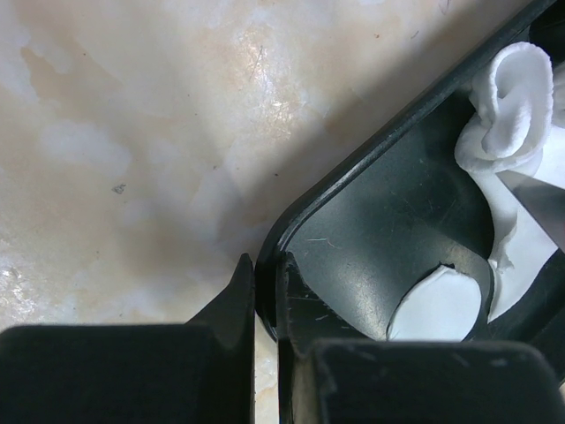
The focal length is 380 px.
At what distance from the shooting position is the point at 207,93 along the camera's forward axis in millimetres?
126

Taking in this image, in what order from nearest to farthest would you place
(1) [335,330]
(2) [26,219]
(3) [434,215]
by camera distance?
1. (1) [335,330]
2. (2) [26,219]
3. (3) [434,215]

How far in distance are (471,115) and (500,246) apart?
78mm

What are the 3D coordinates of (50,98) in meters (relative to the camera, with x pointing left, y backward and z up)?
(0.067, -0.107, 0.033)

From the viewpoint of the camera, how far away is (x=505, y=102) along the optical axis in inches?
5.76

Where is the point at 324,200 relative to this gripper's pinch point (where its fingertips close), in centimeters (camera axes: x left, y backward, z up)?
(-2.1, 0.3, 2.4)

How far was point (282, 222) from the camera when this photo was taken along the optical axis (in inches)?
5.69

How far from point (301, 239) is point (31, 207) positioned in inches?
3.82

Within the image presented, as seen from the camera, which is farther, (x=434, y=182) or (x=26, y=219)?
(x=434, y=182)

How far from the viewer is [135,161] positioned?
12.3 centimetres

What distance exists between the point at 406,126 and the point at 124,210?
11.2cm

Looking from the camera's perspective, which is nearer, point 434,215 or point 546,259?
point 434,215

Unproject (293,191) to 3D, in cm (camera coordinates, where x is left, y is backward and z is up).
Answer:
(-0.4, -15.2, 0.8)

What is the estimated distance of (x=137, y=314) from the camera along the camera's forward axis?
0.461ft

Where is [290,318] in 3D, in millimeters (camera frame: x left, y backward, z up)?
(-2, -90, -25)

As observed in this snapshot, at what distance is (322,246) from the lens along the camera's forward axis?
16.5cm

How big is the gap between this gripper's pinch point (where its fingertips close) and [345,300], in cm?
5.2

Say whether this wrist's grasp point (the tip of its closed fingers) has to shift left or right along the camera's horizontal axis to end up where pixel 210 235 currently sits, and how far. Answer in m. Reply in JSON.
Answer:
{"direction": "left", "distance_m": 0.022}

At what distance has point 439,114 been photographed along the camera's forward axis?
6.55 inches

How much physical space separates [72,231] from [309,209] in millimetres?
82

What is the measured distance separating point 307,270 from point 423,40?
0.11 meters

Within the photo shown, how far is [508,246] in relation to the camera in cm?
21.1

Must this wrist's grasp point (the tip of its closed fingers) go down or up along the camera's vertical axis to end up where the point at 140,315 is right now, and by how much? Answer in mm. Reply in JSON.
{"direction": "down", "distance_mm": 20}

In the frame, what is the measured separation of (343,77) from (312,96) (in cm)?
1.5

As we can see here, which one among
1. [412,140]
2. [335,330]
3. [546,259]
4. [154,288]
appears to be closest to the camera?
[335,330]

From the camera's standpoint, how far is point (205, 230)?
0.14 meters

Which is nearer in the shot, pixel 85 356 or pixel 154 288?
pixel 85 356
